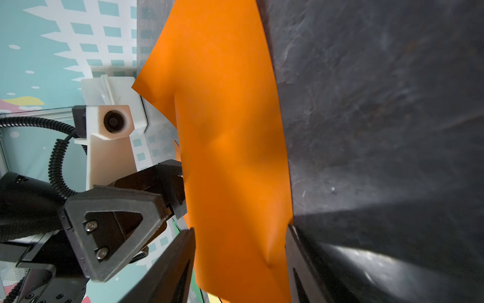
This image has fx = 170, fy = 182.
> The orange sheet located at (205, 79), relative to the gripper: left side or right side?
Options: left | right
left
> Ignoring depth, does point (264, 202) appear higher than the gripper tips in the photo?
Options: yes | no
yes
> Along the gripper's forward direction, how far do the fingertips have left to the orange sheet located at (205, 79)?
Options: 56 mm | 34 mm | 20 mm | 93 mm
56 mm
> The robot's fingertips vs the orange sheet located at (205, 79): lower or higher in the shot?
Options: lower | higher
lower
